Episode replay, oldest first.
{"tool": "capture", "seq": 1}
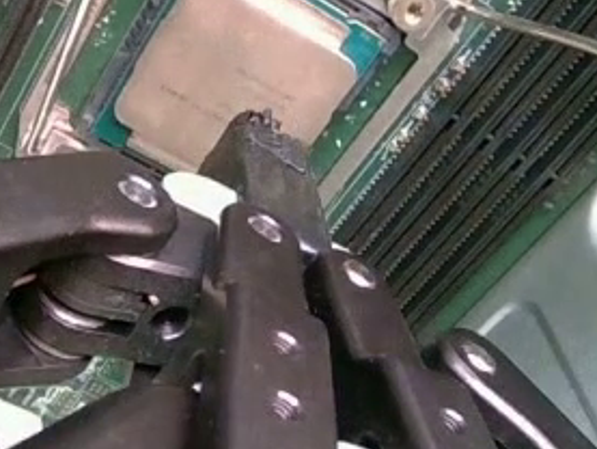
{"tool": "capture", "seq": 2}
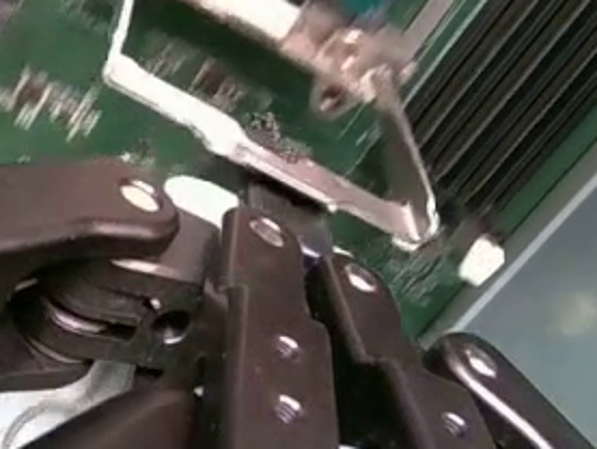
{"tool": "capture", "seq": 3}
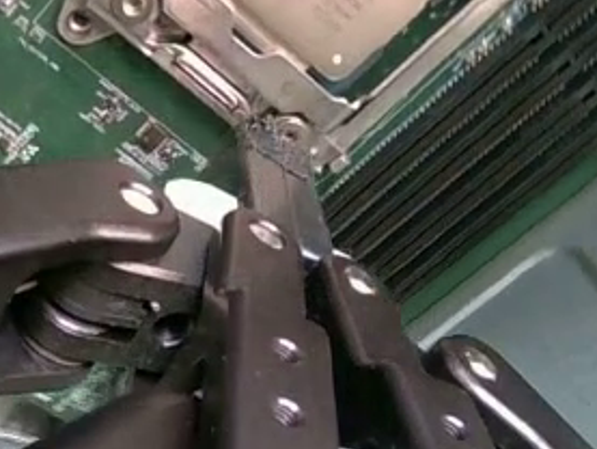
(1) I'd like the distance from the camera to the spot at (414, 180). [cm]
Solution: Measured from the camera, the spot at (414, 180) is 21 cm away.
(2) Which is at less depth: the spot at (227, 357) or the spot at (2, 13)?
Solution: The nearer to the camera, of the spot at (227, 357) and the spot at (2, 13), is the spot at (227, 357).
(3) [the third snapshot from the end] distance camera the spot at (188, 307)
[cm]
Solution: The spot at (188, 307) is at a depth of 11 cm.
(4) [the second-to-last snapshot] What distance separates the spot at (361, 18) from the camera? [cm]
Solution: In camera coordinates, the spot at (361, 18) has a depth of 19 cm.
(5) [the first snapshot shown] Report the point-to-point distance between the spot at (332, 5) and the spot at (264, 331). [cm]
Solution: In the real scene, the spot at (332, 5) and the spot at (264, 331) are separated by 11 cm, point to point.
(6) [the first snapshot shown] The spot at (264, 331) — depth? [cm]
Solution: Looking through the camera, the spot at (264, 331) is about 10 cm away.
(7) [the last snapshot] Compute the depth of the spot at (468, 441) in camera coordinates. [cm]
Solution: The estimated depth of the spot at (468, 441) from the camera is 10 cm.
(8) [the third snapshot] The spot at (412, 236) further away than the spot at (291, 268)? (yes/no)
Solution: yes
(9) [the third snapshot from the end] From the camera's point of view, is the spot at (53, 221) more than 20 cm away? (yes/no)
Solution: no
